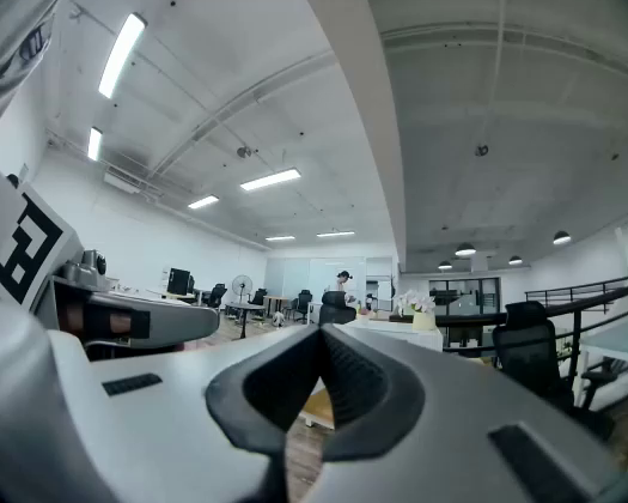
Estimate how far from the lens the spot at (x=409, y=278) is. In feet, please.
17.7 ft

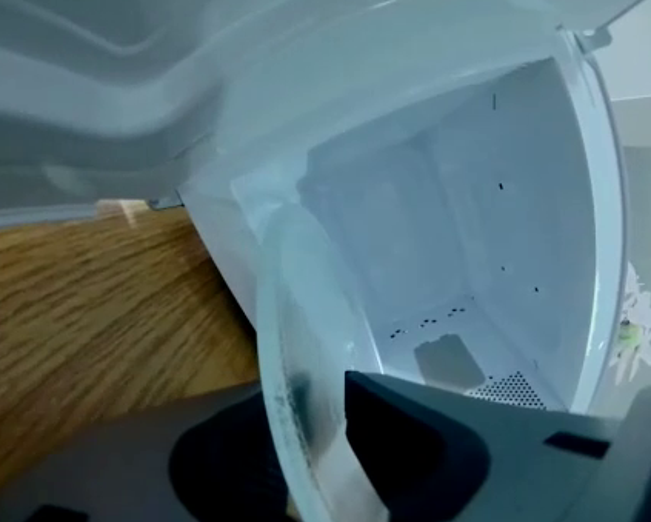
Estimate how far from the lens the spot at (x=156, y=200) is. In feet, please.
0.3 ft

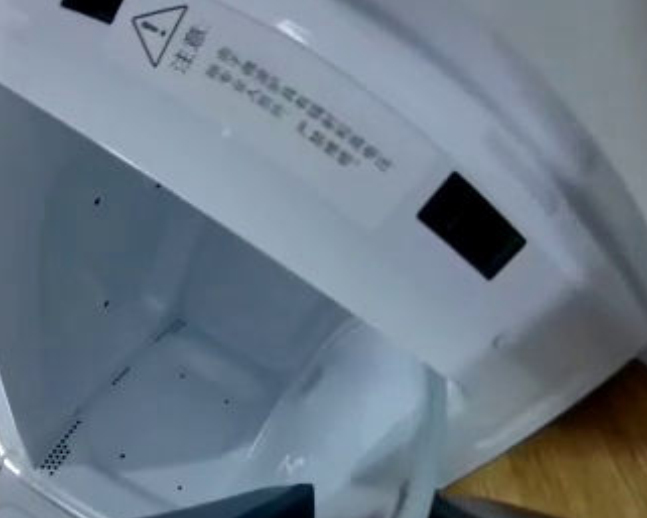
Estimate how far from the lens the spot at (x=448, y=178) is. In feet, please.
0.2 ft

